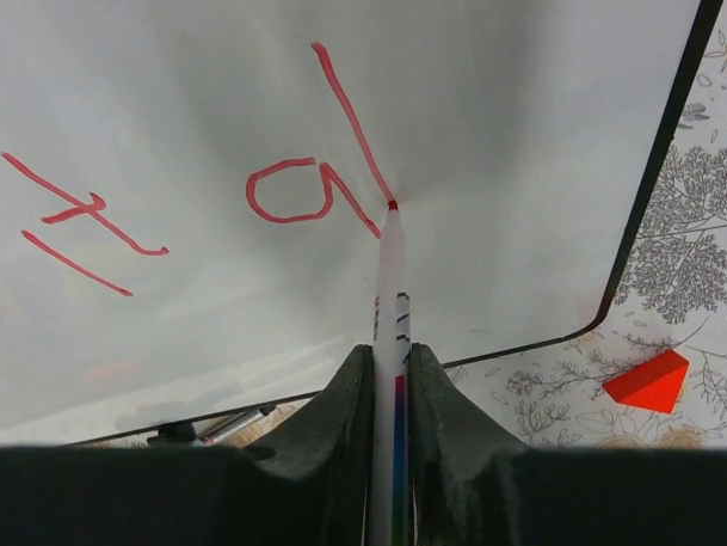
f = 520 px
Q: Tapping the red triangle on its right edge sends it which way, away from the centre or toward the centre of the image?
A: Toward the centre.
Q: If I poke the red triangle on its left side, will it slide toward the centre of the photo?
A: No.
Q: Suppose the arm on whichever side of the frame is closer handles the whiteboard at x=127, y=292. Is that the right-side arm?
A: No.
